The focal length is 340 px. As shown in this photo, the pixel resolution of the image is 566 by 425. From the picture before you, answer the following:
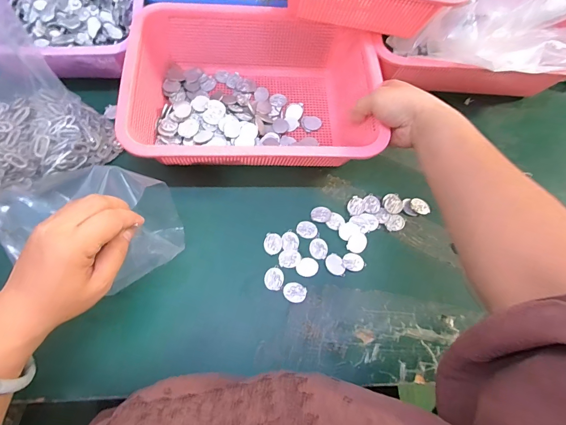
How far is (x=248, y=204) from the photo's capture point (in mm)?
420

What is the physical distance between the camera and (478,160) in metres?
0.319

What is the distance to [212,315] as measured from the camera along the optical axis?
36.9 centimetres

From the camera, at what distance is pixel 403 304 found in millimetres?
400

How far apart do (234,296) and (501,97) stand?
49.1 centimetres

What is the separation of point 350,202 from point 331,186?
32 millimetres

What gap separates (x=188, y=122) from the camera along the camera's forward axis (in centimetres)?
42.4

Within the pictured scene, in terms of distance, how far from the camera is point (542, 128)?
0.516 metres

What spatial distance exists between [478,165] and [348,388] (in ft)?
0.726

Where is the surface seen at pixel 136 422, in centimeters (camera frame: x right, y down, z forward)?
(-9.7, 13.8, 21.9)

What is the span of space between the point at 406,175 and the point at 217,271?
27.7 cm

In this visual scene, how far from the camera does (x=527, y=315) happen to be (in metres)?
0.226

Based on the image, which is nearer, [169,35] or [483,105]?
[169,35]

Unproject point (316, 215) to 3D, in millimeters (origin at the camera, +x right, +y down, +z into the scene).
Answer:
(40, 3, 426)

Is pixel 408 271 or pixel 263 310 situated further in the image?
pixel 408 271

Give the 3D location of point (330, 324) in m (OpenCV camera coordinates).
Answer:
(0.051, 0.122, 0.380)

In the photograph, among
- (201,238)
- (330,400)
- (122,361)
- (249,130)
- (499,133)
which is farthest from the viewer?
(499,133)

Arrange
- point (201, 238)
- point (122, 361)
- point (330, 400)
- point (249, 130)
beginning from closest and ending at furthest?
point (330, 400), point (122, 361), point (201, 238), point (249, 130)

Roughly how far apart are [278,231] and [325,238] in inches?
2.28

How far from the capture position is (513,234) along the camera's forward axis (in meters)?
0.289

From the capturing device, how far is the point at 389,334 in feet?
1.258

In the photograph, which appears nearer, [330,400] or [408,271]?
[330,400]

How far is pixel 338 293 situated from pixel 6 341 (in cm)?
30.7
